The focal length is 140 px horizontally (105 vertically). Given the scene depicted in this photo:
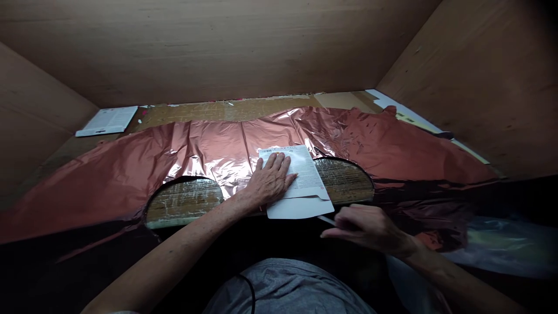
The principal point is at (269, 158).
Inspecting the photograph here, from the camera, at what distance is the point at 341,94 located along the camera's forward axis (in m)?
0.607

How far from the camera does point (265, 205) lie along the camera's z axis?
28.8 cm

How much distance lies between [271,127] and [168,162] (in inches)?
12.86

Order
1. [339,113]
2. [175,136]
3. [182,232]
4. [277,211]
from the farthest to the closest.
[339,113]
[175,136]
[277,211]
[182,232]

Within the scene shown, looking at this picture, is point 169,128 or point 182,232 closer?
point 182,232

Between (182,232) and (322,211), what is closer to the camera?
(182,232)

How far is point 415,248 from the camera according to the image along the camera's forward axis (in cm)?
20.5

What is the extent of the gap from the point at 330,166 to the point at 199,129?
42.2 cm

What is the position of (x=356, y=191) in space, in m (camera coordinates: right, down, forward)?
(0.201, 0.102, 0.317)

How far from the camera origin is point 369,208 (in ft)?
0.755

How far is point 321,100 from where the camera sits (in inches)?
22.53

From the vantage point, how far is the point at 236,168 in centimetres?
35.0

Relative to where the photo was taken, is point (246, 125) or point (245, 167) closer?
point (245, 167)

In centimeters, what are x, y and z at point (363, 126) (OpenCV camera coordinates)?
(30.8, -13.7, 44.9)

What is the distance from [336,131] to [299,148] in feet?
0.521

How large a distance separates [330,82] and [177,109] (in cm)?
63.8

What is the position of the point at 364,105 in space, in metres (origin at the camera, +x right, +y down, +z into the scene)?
(0.376, -0.275, 0.542)

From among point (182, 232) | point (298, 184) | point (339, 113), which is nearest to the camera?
point (182, 232)

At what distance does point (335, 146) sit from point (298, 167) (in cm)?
14.4

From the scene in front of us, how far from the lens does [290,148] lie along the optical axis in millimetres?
382

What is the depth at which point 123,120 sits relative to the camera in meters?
0.486

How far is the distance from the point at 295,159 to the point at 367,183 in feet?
0.606

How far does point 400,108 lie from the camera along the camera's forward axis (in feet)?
1.697
